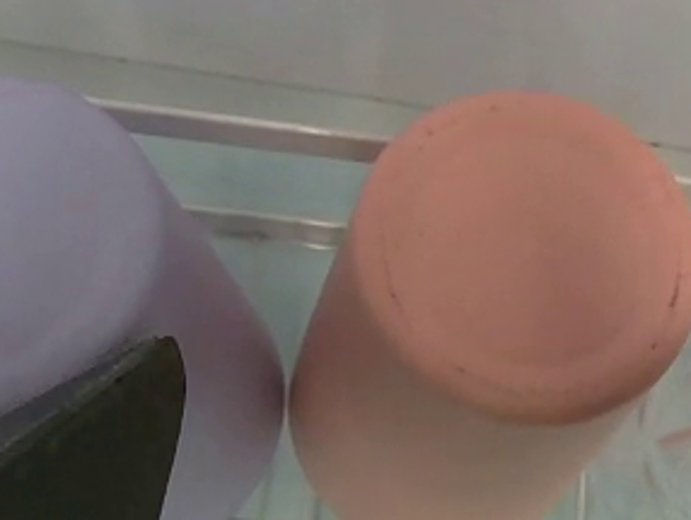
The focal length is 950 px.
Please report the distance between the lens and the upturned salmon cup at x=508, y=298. Approx. 5.9 inches
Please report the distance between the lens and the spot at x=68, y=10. Approx. 14.0 inches
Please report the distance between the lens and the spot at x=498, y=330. Approx. 5.9 inches
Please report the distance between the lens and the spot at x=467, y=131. Approx. 6.4 inches
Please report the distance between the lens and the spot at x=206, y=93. Approx. 14.9 inches
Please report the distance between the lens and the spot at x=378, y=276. Approx. 6.0 inches
